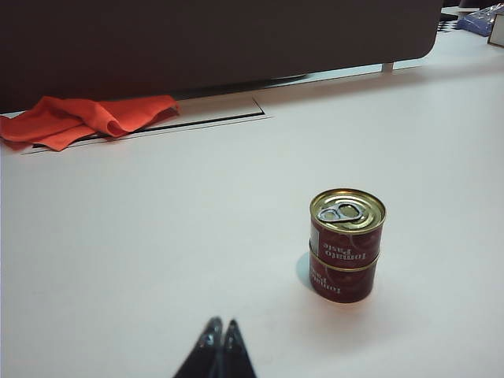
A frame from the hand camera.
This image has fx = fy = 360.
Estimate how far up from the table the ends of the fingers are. 15.1 cm
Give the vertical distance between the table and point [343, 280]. 2.7 cm
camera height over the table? 23.4 cm
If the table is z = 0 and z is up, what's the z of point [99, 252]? 0.0 cm
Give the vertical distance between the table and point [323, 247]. 5.6 cm
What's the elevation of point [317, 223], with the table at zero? 7.3 cm
